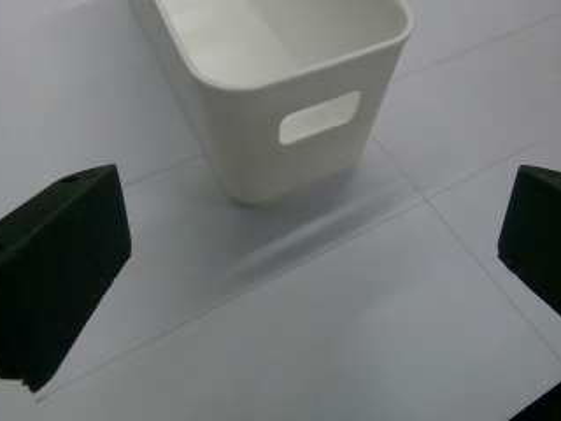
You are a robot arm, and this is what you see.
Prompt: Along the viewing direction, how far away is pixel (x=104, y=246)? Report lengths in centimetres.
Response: Approximately 8.2 centimetres.

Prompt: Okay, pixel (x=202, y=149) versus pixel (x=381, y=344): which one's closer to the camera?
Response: Pixel (x=381, y=344).

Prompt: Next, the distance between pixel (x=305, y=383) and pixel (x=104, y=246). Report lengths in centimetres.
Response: Approximately 12.6 centimetres.

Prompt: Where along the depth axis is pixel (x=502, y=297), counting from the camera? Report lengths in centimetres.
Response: Approximately 19.3 centimetres.

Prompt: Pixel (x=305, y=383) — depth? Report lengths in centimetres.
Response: Approximately 17.4 centimetres.

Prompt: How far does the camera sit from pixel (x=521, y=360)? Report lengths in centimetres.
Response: Approximately 17.8 centimetres.

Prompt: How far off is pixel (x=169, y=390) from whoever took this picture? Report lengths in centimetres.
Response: Approximately 17.3 centimetres.

